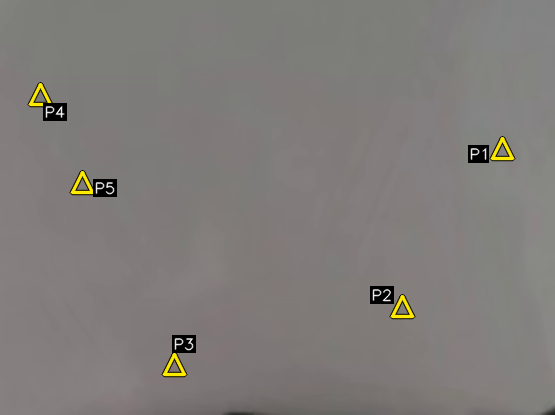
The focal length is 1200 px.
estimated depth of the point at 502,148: 30.4 centimetres
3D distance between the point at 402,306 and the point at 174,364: 5.8 centimetres
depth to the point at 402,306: 27.3 centimetres
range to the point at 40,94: 24.9 centimetres
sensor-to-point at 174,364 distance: 24.2 centimetres
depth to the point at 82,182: 24.6 centimetres
